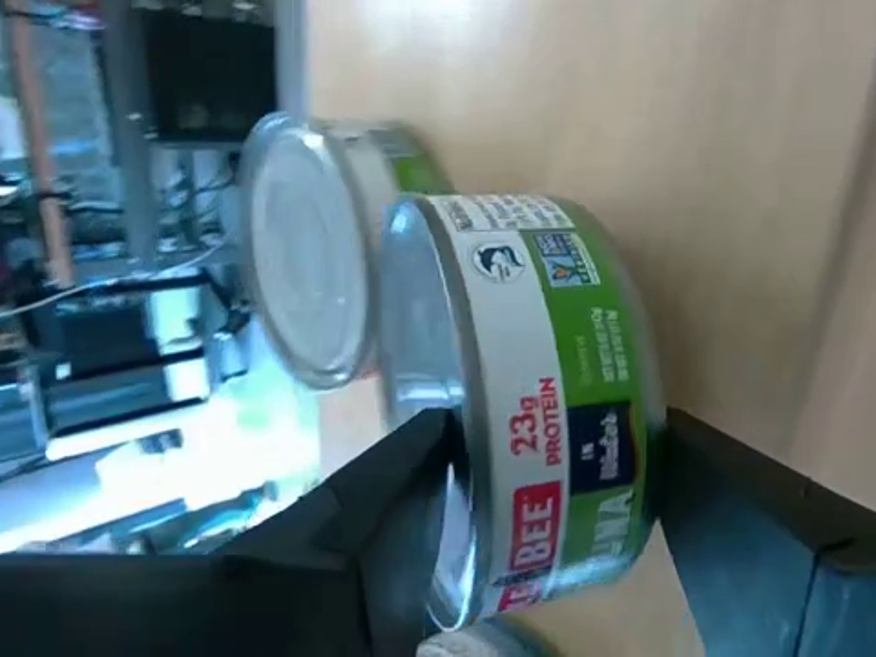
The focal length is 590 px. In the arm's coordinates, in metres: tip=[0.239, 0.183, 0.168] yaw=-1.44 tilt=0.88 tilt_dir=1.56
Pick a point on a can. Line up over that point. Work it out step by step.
Can: at (517, 345)
Spot straight below the gripper: (671, 394)
Offset right in the picture ~ 0.006 m, ignoring height (the point only appears left of the landing spot because of the viewpoint)
Offset up in the picture ~ 0.021 m
Picture right, in the arm's axes = (cos(yaw), sin(yaw)) = (cos(-1.44), sin(-1.44)) = (0.130, -0.991)
Picture up, in the arm's axes = (-sin(yaw), cos(yaw)) = (0.991, 0.130)
Move = offset right * picture right + offset up * picture up = 0.006 * (0.130, -0.991) + 0.021 * (0.991, 0.130) = (0.022, -0.003) m
Target = tip + move = (0.239, 0.183) + (0.022, -0.003) = (0.261, 0.180) m
Length of the move = sqrt(0.022**2 + (-0.003)**2) = 0.022 m
Lined up before the move (within 0.02 m)? 0.022 >= 0.02, so no
